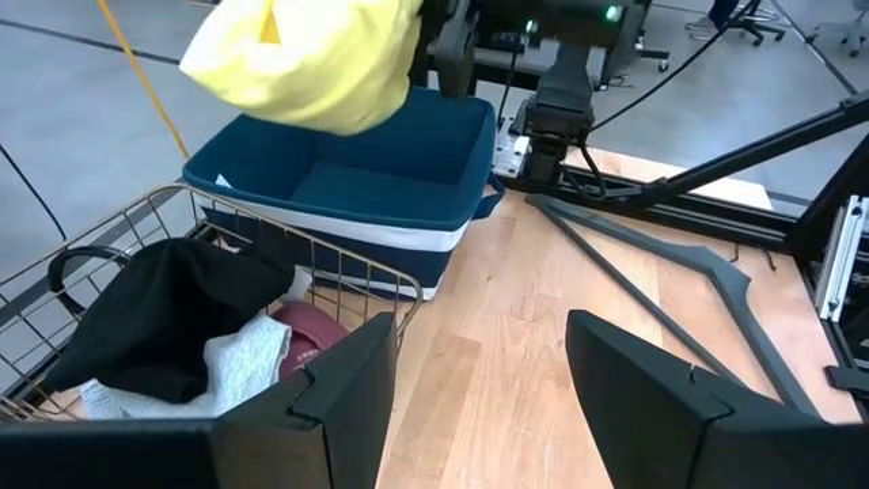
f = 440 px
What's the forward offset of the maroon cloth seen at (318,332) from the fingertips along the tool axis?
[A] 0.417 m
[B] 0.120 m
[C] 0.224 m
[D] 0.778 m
[C]
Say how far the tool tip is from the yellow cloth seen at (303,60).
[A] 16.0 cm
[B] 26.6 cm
[B]
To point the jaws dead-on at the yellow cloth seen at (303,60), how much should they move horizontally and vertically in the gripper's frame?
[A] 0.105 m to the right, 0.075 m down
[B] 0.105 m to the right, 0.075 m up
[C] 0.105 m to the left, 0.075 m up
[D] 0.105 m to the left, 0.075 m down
[C]
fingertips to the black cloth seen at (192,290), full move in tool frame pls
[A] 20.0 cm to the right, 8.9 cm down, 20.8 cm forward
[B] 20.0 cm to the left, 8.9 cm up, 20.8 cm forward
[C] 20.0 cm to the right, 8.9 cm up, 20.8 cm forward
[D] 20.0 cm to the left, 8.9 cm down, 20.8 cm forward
[D]
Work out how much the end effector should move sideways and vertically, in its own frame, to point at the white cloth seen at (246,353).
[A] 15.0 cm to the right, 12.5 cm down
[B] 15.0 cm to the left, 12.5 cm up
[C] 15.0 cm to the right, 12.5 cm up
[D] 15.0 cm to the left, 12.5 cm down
[D]
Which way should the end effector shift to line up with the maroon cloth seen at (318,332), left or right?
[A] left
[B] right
[A]
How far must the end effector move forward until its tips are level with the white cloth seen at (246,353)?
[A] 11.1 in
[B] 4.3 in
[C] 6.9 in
[C]
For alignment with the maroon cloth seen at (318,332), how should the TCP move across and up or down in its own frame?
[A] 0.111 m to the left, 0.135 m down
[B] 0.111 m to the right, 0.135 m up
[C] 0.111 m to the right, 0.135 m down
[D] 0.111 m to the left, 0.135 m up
[A]
